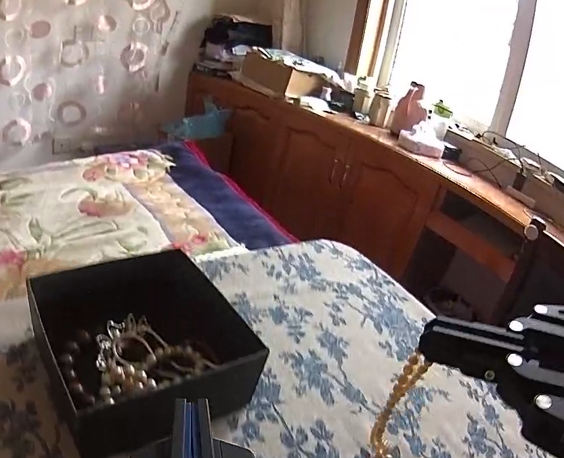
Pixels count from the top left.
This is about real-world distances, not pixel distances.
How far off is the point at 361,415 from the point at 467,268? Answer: Straight line: 5.1 ft.
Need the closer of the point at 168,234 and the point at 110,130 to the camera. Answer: The point at 168,234 sits closer.
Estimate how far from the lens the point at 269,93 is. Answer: Its depth is about 6.0 ft.
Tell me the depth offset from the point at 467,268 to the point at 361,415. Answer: Approximately -4.5 ft.
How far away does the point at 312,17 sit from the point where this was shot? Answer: Its depth is about 6.8 ft.
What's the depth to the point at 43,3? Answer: Depth: 4.9 ft.
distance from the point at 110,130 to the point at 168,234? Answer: Roughly 4.2 ft in a straight line.
